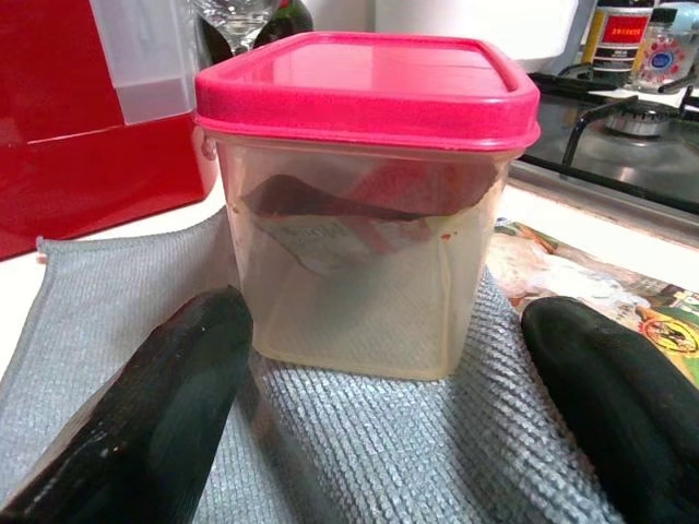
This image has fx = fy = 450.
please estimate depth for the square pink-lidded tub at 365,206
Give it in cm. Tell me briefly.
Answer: 7.9 cm, roughly.
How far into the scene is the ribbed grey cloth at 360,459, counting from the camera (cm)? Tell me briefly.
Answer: I'd estimate 8.1 cm.
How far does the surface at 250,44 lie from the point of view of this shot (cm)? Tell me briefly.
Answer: That's 33.2 cm.
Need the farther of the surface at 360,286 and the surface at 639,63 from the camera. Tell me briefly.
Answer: The surface at 639,63 is farther.
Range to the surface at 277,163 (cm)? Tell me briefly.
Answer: 7.4 cm.
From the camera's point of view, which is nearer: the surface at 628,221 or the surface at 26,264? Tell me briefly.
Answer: Pretty sure it's the surface at 26,264.
